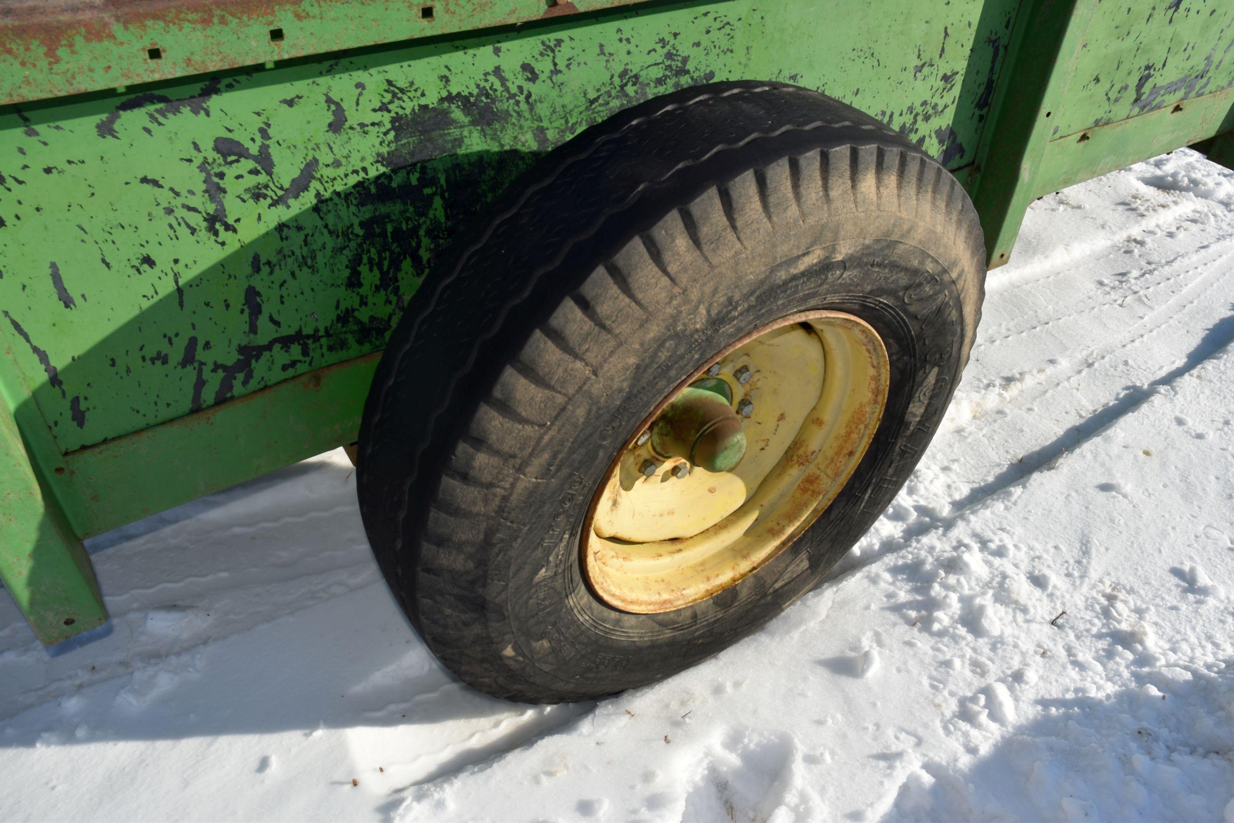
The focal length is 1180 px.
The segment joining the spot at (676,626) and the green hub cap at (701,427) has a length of 0.26 m.
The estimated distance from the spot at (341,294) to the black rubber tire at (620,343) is 0.32 m.
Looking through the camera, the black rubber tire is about 1.14 m away.
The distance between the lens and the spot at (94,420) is 1.17 m.
